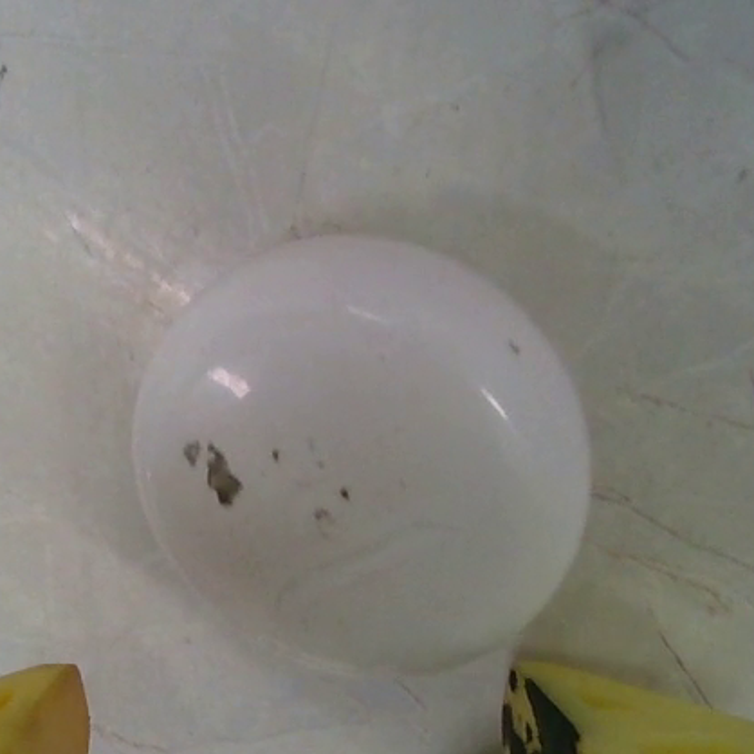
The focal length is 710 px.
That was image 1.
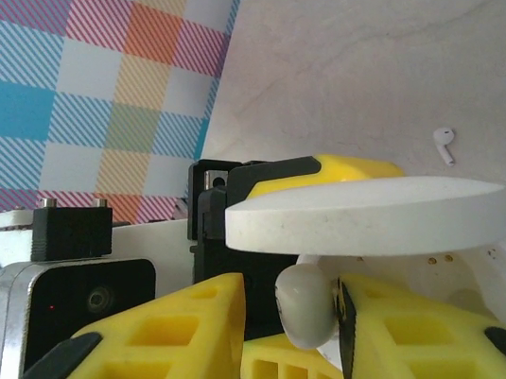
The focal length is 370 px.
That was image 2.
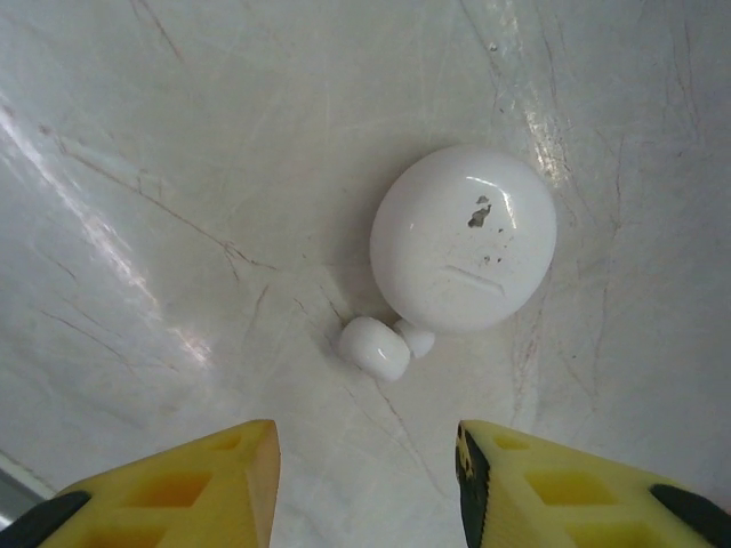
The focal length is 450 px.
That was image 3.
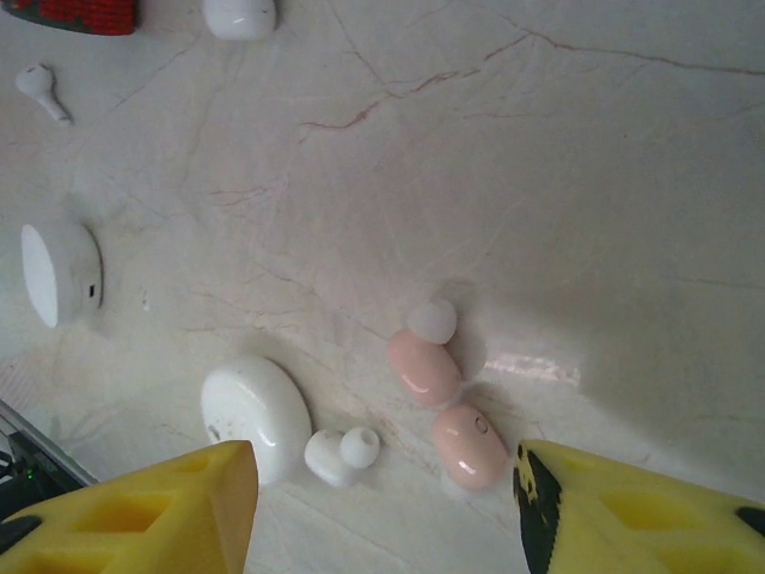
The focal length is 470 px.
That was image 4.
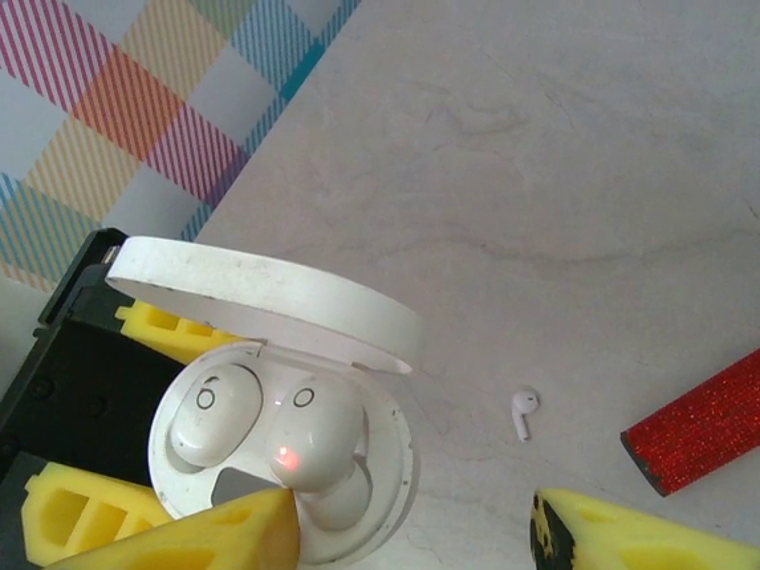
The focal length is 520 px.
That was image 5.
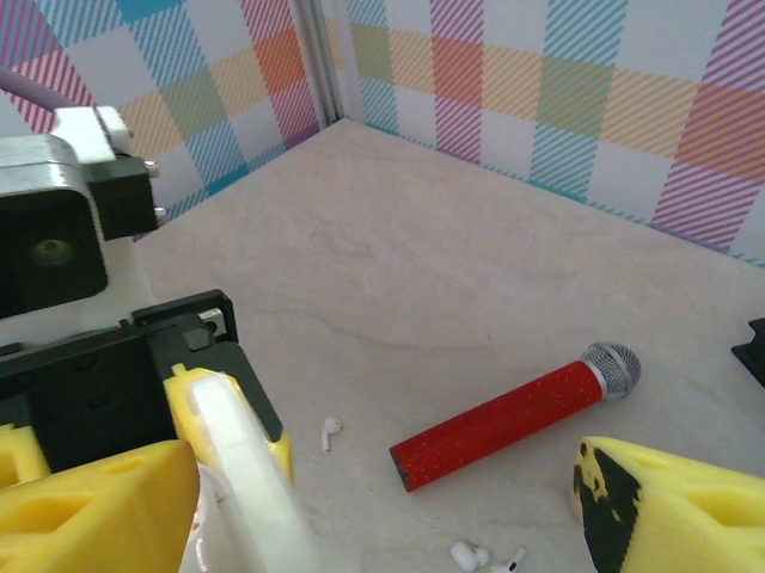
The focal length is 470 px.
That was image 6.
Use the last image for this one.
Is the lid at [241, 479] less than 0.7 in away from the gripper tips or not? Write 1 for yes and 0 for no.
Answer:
0
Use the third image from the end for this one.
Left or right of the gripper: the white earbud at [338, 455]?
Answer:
Should be left.
